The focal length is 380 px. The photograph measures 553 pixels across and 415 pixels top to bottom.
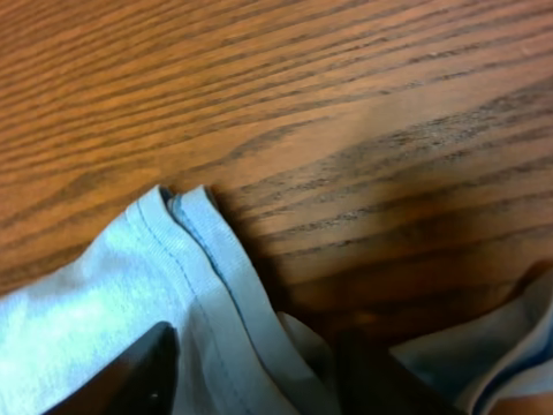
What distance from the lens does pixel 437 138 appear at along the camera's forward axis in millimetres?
105

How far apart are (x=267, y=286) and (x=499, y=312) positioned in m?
0.064

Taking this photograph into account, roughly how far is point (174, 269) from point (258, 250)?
0.028 m

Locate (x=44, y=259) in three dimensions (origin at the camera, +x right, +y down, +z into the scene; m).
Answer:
(-0.097, 0.022, 0.150)

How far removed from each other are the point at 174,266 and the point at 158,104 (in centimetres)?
6.0

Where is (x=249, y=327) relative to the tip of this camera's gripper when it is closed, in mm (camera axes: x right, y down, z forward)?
(-2, -2, 6)

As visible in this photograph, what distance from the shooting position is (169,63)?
12.9cm

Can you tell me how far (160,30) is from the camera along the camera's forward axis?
0.425 feet

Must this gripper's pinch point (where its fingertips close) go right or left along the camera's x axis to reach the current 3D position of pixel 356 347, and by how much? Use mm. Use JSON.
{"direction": "right", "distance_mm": 22}

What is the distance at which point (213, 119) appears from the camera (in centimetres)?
12.5

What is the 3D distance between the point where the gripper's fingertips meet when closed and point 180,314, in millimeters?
25

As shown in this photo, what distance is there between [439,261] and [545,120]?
44mm

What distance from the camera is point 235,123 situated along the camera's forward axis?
0.123 metres

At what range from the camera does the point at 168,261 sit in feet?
0.356

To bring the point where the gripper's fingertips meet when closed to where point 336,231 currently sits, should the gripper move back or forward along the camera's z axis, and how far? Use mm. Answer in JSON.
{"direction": "forward", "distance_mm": 19}

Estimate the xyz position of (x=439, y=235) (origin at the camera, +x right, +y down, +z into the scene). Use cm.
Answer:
(4.5, 0.8, 10.5)

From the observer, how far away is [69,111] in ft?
0.470

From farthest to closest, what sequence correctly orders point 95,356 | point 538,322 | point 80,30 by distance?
1. point 80,30
2. point 95,356
3. point 538,322

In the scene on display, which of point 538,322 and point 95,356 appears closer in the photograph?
point 538,322

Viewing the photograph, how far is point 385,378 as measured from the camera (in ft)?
0.215

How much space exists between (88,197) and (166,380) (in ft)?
0.284

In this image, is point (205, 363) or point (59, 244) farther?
point (59, 244)

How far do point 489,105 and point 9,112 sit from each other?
0.587 feet

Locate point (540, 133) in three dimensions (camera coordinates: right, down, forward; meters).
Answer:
(0.067, -0.019, 0.098)

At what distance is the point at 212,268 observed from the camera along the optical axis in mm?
106

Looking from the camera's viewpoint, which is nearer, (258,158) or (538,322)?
(538,322)

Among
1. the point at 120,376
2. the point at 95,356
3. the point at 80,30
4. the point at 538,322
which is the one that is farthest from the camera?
the point at 80,30
